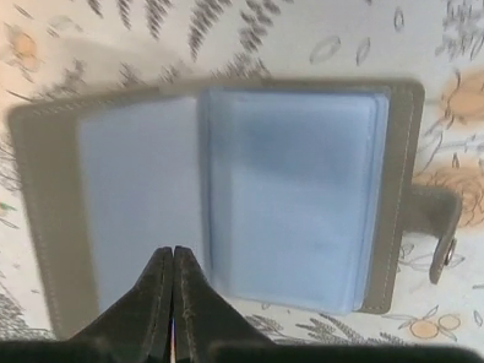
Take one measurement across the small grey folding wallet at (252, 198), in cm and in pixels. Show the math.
Actual size ≈ 18.7 cm
Edges: (28, 216), (420, 186)
Size in the image = √((420 − 28)² + (216 − 186)²) = 393 px
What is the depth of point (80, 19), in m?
0.200
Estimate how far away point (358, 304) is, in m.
0.215
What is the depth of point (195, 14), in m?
0.186
